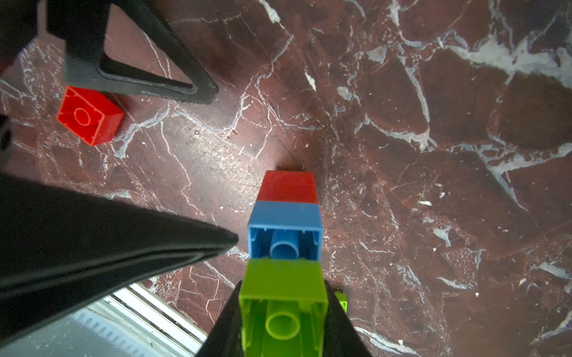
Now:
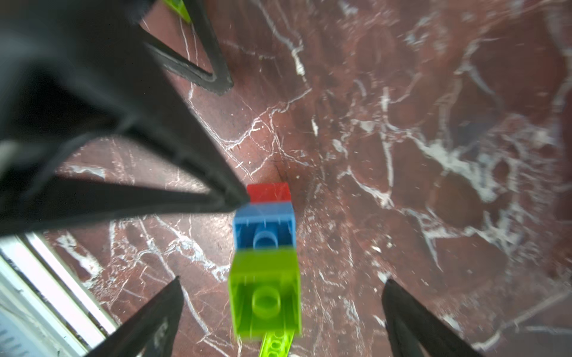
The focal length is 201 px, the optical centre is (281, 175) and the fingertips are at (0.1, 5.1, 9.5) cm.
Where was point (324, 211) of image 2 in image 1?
[348, 175]
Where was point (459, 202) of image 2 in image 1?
[541, 114]
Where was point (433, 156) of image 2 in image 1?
[485, 62]
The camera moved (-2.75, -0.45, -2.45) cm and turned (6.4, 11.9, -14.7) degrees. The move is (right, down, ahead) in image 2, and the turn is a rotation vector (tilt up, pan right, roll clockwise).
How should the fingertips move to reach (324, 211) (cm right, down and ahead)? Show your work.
Match in image 1: (348, 175)
Lens distortion: small
Without the rotation = (348, 175) rotated by (-6.4, -11.9, 14.7) degrees = (300, 208)
Shift in x = 300 - 324 = -24 px
Pixels from centre = 300 - 281 = 19 px
Depth = (focal length * move right - pixels from centre * move ahead) / shift = (201 * (-2.75) - 19 * (-2.45)) / (-24) = (-552.75 - (-46.55)) / (-24) = -506.2 / (-24) = 21.1 cm
Right of the camera ≈ 4.5 cm
Down from the camera ≈ 3.5 cm
From the fingertips = (right, down, depth) - fingertips = (4.5, 3.5, 21.1) - (0.1, 5.1, 9.5) = (4.4, -1.6, 11.6) cm
Between the fingers? no
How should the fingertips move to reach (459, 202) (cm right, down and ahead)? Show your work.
Match in image 1: (541, 114)
Lens distortion: small
Without the rotation = (541, 114) rotated by (-6.4, -11.9, 14.7) degrees = (453, 196)
Shift in x = 453 - 459 = -6 px, too small to triangulate
Estimated depth ≈ 21.3 cm
Right of the camera ≈ 18.9 cm
Down from the camera ≈ 2.7 cm
From the fingertips = (right, down, depth) - fingertips = (18.9, 2.7, 21.3) - (0.1, 5.1, 9.5) = (18.8, -2.4, 11.8) cm
Between the fingers? no
